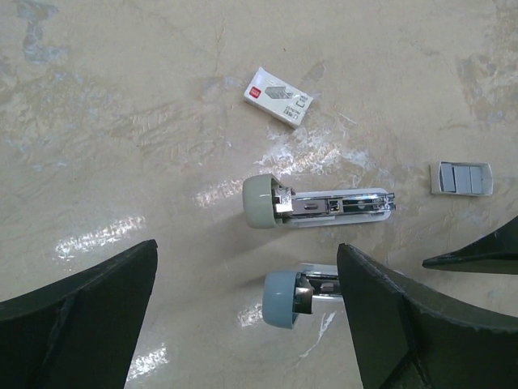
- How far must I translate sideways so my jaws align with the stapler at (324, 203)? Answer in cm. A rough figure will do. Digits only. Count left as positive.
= -6
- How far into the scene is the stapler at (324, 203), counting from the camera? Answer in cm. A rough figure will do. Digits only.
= 24
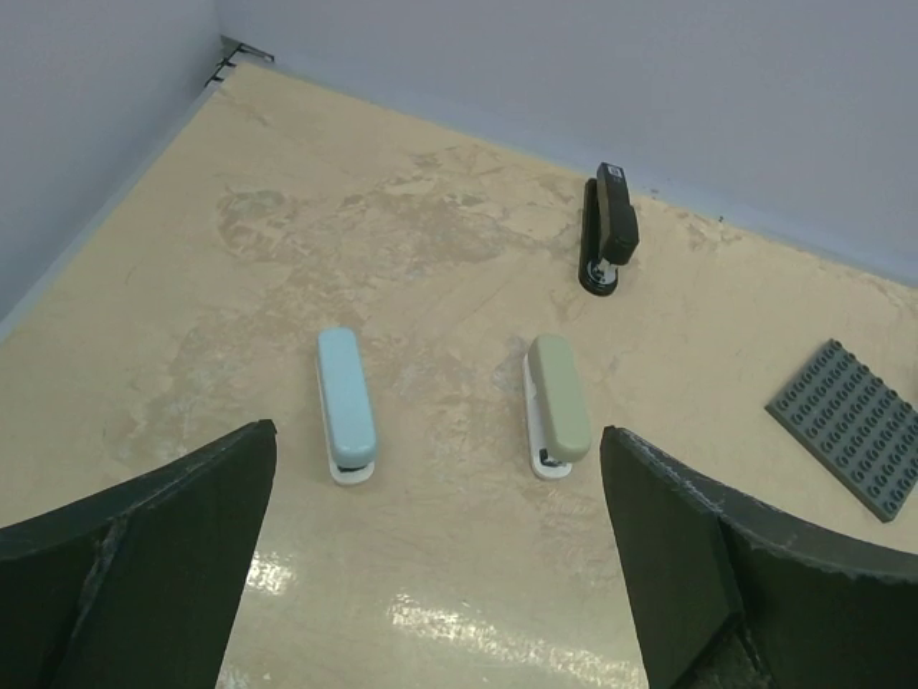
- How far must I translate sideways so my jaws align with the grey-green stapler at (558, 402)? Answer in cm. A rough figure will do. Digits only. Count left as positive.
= -7
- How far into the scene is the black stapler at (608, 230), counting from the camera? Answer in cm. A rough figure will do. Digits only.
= 48
